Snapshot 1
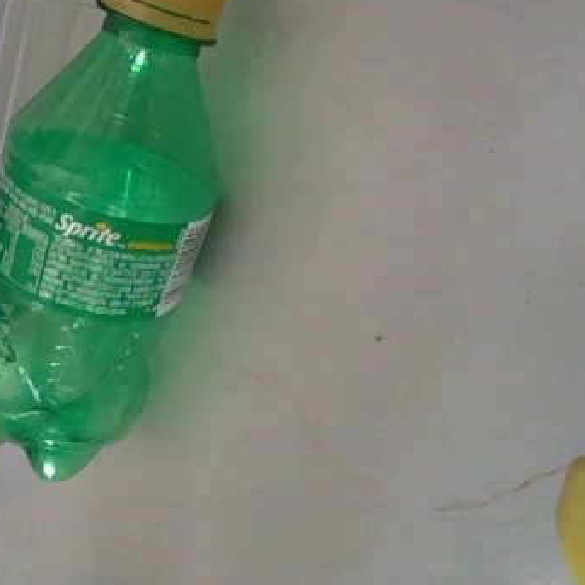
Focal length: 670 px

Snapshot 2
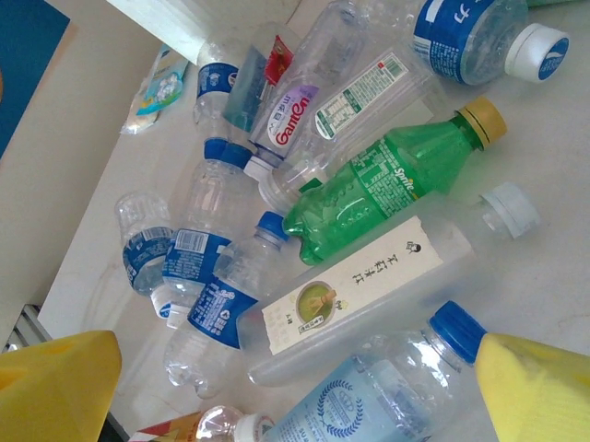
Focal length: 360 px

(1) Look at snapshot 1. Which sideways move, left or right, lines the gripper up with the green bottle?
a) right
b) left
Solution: b
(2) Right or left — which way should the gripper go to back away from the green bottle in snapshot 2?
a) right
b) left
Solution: b
